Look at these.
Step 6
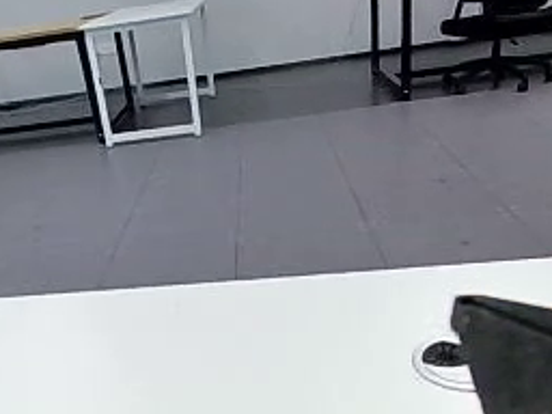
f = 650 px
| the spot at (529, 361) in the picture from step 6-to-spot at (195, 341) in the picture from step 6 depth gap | 37.6 cm. |
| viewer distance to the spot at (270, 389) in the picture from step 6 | 40.6 cm. |
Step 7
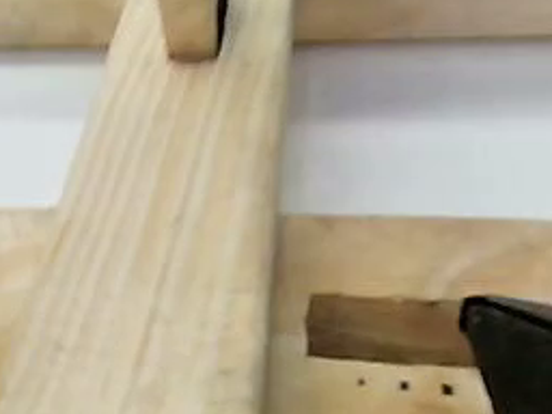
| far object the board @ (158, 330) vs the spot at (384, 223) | The spot at (384, 223). |
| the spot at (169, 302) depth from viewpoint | 9.4 cm. |
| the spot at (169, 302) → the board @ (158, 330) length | 0.5 cm. |
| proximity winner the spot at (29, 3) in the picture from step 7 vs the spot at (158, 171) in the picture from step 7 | The spot at (158, 171) in the picture from step 7. |
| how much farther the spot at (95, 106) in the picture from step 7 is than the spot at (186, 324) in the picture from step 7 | 3.0 cm. |
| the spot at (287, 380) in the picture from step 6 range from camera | 41.3 cm. |
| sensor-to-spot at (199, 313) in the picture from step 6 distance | 49.9 cm. |
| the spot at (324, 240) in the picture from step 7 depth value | 13.0 cm. |
